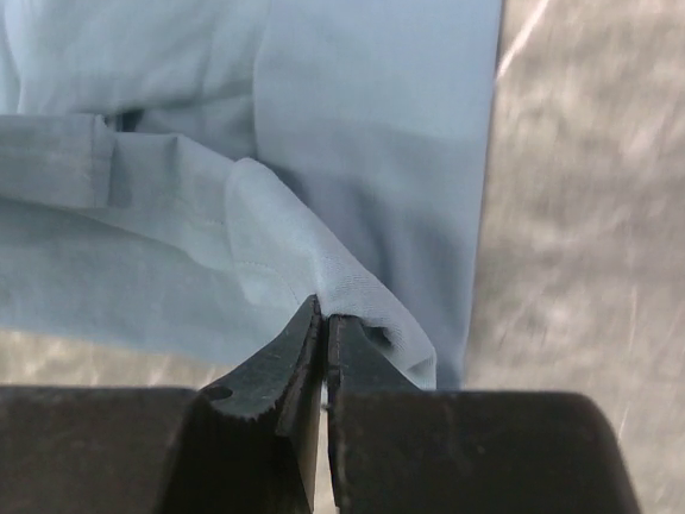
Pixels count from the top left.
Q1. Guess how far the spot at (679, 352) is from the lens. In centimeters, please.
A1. Roughly 22.5 cm from the viewpoint.

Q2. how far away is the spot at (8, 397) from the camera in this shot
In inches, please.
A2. About 1.3 in from the camera.

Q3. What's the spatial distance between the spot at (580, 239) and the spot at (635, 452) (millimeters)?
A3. Roughly 120 mm in a straight line.

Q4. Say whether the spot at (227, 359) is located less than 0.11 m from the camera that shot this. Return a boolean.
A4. false

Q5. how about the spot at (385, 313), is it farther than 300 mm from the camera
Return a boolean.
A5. false

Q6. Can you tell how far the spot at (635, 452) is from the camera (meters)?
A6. Somewhere near 0.244 m.

